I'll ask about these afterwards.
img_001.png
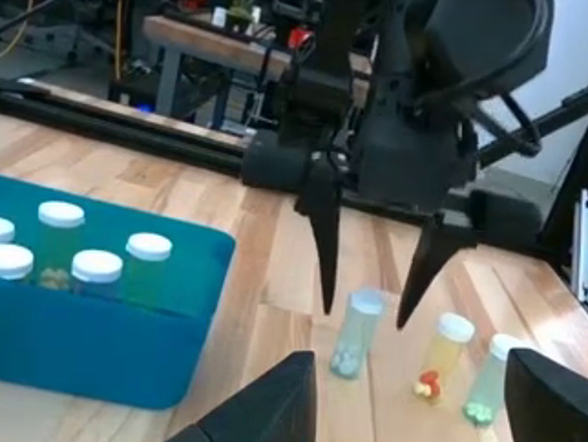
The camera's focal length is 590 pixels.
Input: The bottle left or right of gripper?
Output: Right.
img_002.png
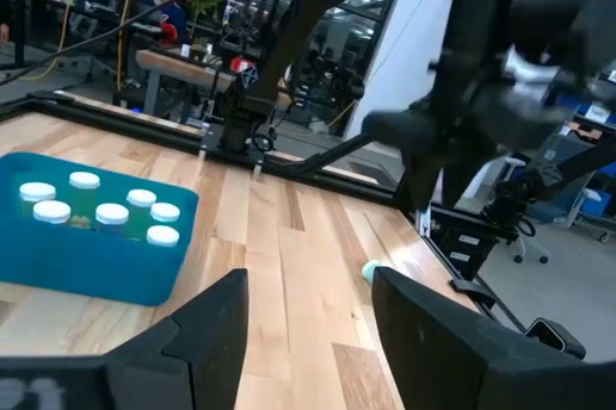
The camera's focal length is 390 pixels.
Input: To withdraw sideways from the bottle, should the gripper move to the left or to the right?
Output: Right.
